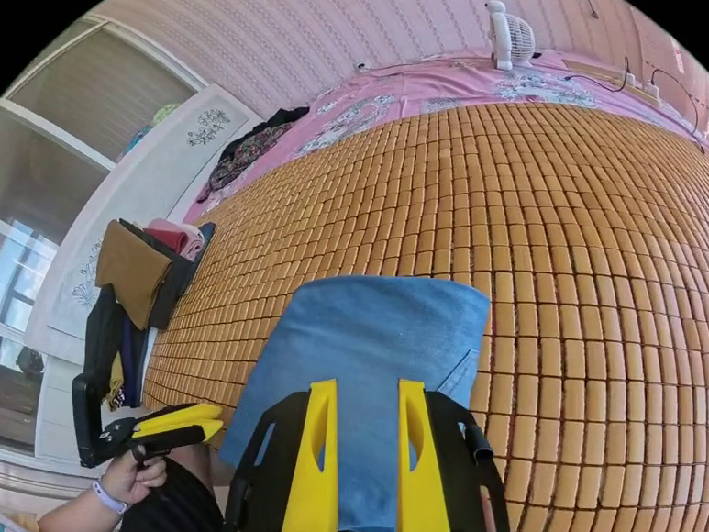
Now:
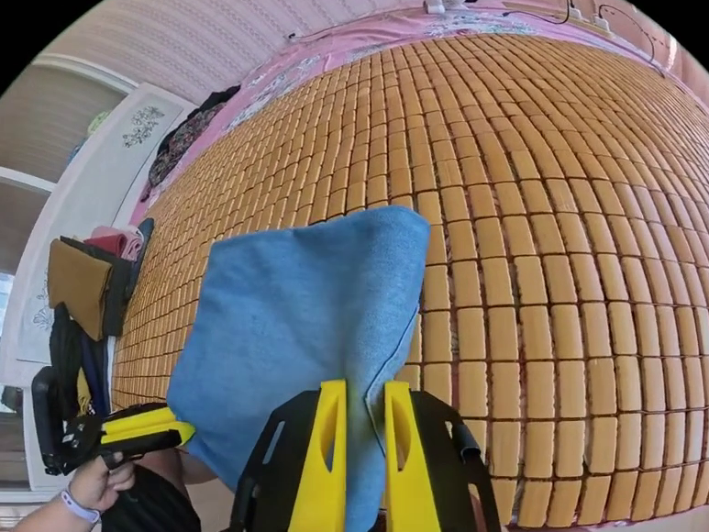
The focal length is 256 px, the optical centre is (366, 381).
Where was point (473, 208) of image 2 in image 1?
[538, 294]
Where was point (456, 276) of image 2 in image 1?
[519, 349]
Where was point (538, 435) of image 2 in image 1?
[567, 476]
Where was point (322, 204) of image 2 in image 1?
[409, 260]
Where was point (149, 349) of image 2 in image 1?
[203, 352]
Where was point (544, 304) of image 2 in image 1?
[581, 379]
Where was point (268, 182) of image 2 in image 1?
[350, 222]
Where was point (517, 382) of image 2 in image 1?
[556, 435]
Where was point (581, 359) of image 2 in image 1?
[603, 422]
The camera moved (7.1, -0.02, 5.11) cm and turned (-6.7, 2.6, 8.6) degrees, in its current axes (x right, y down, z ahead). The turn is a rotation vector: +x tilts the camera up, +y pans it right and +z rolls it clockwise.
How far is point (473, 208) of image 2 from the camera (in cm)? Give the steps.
Same point in image 1: (538, 294)
Lens distortion: too large to triangulate
Depth by eye ≈ 19.0 cm
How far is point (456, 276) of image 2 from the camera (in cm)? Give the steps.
Same point in image 1: (519, 349)
Lens distortion: too large to triangulate
Depth by eye ≈ 19.4 cm
